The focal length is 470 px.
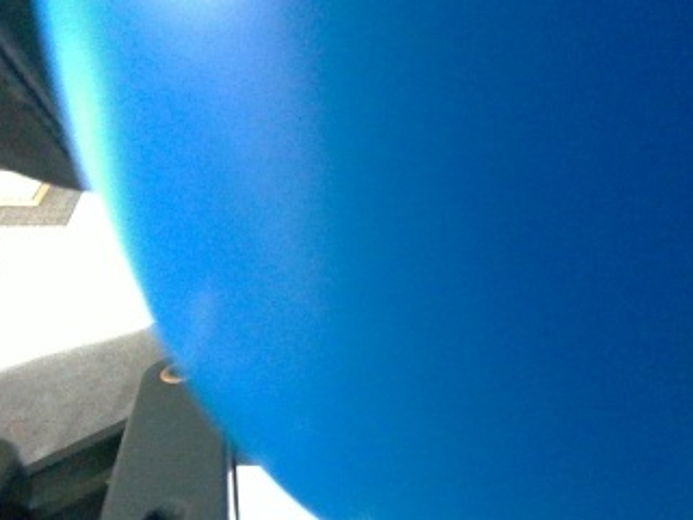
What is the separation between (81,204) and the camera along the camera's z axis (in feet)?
4.54

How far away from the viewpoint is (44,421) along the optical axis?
38.9cm

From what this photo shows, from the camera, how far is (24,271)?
4.071 feet

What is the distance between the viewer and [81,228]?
1341 millimetres

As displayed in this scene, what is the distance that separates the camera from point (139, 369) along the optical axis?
0.43 meters

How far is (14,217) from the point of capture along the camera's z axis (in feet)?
4.48

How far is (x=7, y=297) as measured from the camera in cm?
118.5

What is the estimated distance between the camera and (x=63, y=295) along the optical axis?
118.6 cm
